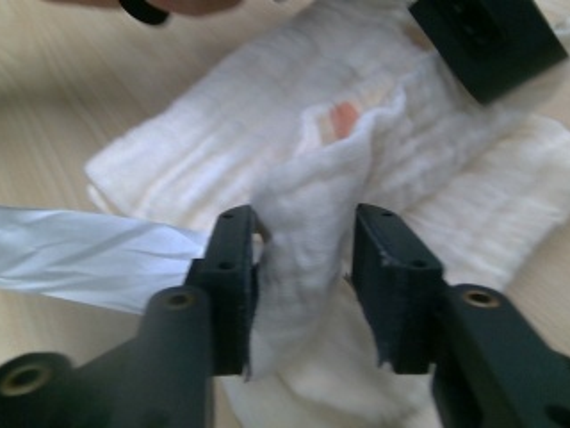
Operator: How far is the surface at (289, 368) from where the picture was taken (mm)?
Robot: 117 mm
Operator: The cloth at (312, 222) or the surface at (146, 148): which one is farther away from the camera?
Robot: the surface at (146, 148)
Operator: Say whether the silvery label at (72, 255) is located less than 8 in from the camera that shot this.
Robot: yep
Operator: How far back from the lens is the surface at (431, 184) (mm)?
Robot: 120 mm
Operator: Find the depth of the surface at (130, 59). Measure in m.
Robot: 0.210 m
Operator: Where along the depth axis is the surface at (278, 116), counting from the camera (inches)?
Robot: 6.7 in
